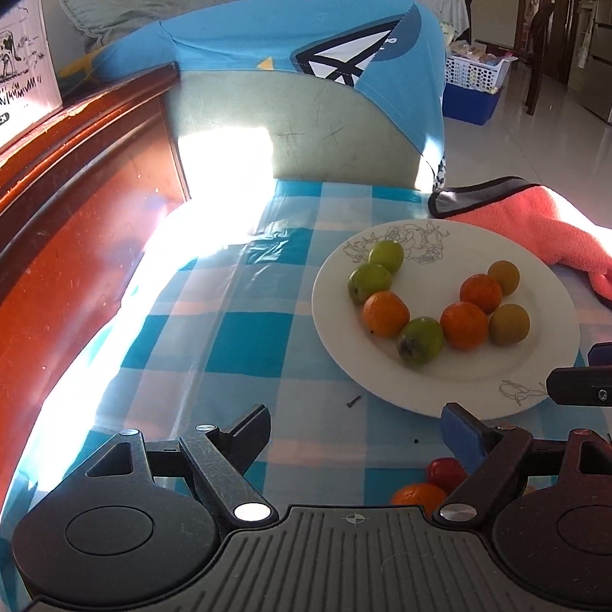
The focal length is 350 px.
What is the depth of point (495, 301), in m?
0.235
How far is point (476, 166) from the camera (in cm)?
118.3
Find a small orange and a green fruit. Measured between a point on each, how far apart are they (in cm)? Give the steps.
Small orange: pixel (385, 315), depth ≈ 22.7 cm
Green fruit: pixel (420, 341), depth ≈ 21.1 cm
Gap across the image ≈ 2.5 cm
Depth gap = 22.7 − 21.1 = 1.6 cm
Distance = √(gap across the image² + depth gap²) = √(2.5² + 1.6²) = 3.0 cm
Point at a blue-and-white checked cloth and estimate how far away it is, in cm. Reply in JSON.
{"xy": [229, 338], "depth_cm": 24.7}
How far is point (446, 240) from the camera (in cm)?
30.9
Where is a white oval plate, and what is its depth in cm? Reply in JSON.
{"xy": [493, 381], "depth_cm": 20.9}
